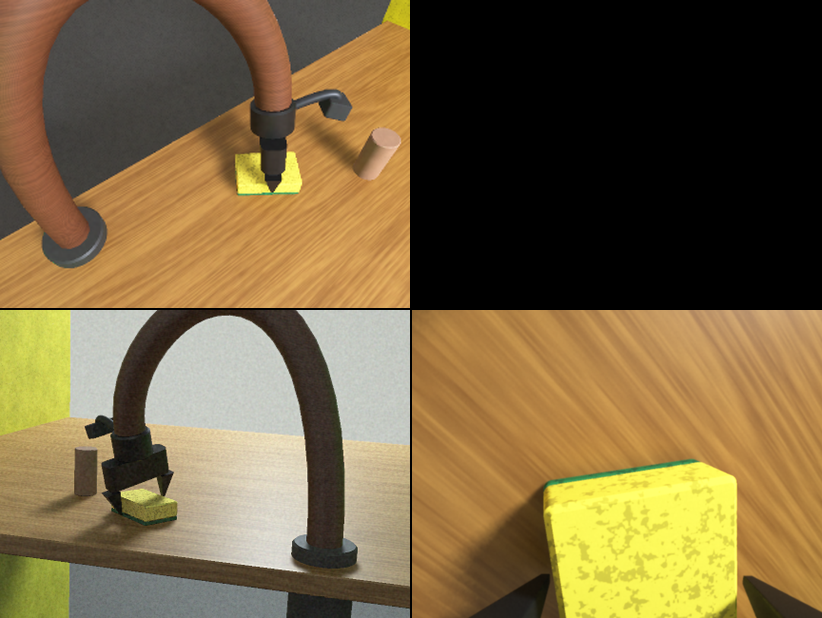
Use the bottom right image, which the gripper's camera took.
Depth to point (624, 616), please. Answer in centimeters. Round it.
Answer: 11
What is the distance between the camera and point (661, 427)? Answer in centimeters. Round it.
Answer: 13
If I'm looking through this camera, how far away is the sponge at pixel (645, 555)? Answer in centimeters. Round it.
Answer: 10
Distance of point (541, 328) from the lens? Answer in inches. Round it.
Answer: 4
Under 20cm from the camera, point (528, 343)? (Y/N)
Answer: Y
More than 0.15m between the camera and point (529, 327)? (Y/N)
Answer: N
